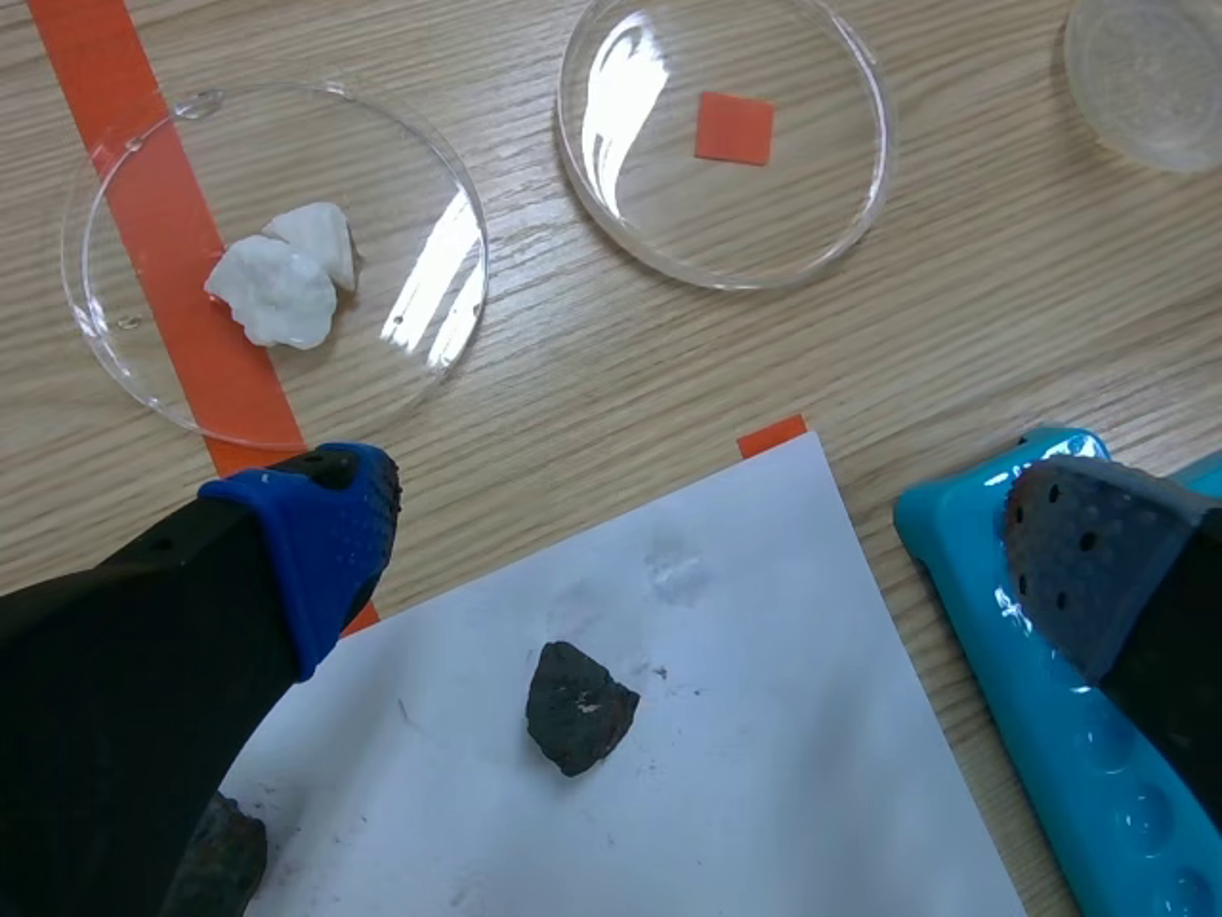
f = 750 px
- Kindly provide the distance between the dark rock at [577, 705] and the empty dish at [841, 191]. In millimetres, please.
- Roughly 159mm.
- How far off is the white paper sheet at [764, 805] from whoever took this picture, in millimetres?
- Around 185mm.
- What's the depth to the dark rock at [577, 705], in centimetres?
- The depth is 16.4cm.
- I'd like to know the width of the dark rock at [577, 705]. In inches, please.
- Best guess: 1.0in.
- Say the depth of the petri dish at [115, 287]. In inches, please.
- The petri dish at [115, 287] sits about 6.9in away.
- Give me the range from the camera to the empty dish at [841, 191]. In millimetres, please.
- About 215mm.
